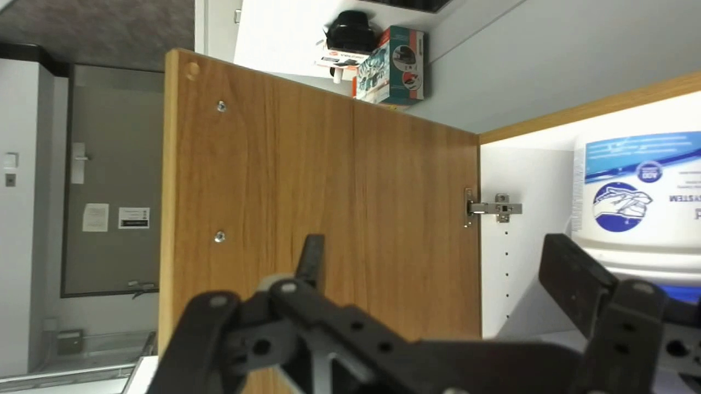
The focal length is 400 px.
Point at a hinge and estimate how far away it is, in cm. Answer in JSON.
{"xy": [500, 208], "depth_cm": 53.5}
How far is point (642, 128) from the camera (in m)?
0.404
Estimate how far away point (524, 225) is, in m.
0.516
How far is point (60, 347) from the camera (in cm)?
379.4
